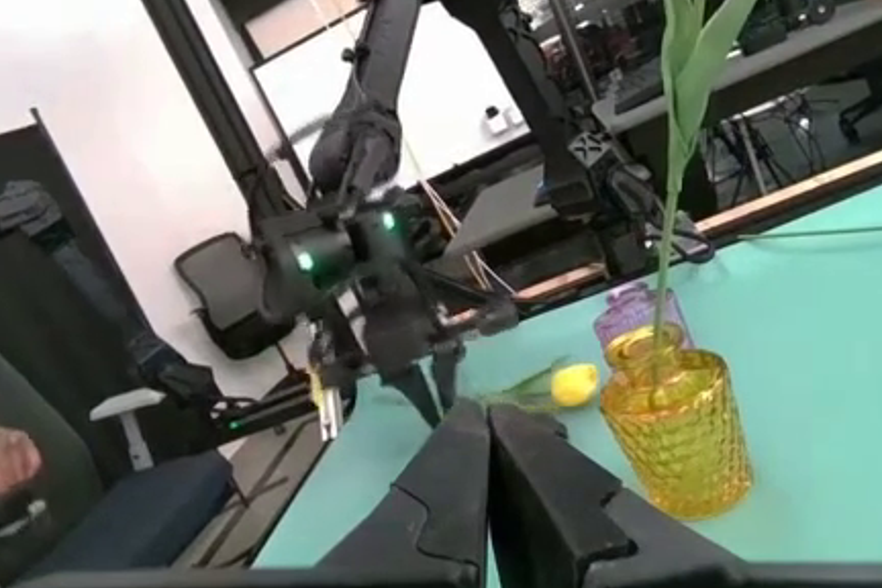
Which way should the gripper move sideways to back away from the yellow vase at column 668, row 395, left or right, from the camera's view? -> Left.
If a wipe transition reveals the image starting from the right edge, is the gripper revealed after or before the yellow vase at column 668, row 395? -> After.
